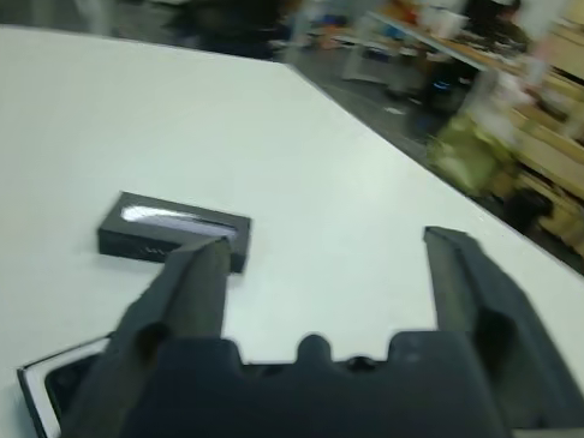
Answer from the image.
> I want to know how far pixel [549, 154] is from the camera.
2.23 m.
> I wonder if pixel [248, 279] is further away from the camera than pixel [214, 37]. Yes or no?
No.
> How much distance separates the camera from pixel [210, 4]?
2.36 m.
